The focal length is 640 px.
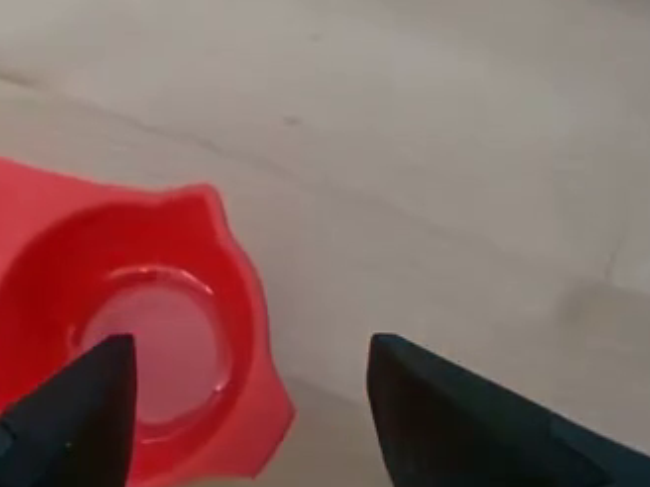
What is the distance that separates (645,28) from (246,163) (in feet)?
0.393

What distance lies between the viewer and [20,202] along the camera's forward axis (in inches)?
5.54

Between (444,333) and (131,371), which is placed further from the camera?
(444,333)

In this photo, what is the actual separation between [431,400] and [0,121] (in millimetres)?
150

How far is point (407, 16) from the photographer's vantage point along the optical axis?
7.79 inches

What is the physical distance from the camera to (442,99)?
0.628ft

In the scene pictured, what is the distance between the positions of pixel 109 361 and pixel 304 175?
104mm

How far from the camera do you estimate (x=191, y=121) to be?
0.598 feet

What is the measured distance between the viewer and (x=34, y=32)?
18.5 centimetres

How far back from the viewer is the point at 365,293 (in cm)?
17.4

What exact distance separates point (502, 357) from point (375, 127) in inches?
2.75

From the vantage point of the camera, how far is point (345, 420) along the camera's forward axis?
165 mm

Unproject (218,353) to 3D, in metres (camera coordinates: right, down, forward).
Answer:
(-0.025, 0.026, 0.151)

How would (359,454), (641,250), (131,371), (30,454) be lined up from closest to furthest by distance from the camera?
(30,454) < (131,371) < (359,454) < (641,250)

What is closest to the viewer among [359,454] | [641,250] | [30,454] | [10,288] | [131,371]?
[30,454]

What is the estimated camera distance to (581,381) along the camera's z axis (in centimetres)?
17.3

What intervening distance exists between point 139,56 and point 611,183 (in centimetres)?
13.6

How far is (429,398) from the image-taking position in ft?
0.300

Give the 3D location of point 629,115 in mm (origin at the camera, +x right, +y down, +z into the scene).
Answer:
(81, -35, 195)

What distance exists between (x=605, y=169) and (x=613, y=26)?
4.4cm

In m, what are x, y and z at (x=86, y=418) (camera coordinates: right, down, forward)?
(-0.027, 0.020, 0.068)

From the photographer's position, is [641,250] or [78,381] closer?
[78,381]

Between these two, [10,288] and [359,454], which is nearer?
[10,288]
